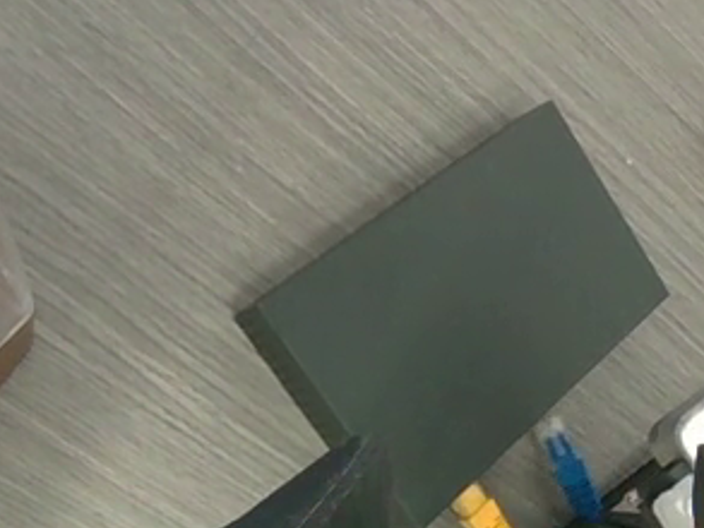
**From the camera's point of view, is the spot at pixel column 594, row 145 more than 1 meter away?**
No.

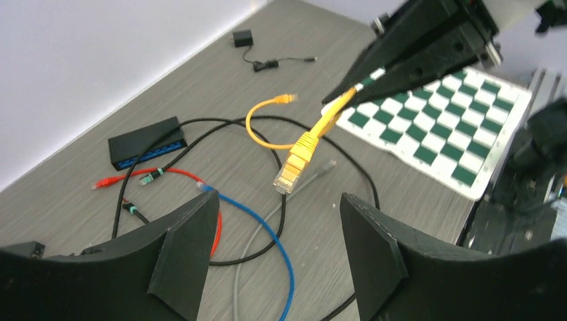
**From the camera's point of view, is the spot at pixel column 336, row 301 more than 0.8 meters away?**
No.

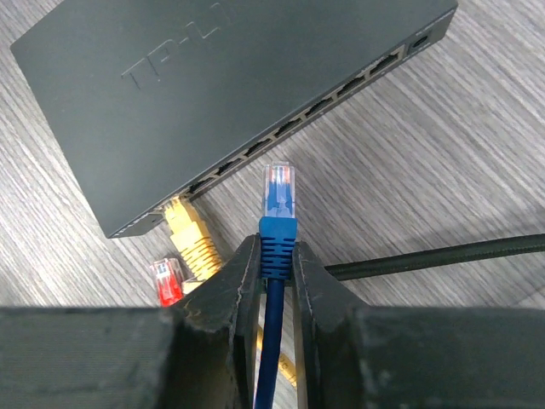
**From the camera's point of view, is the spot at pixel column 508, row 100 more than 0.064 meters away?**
Yes.

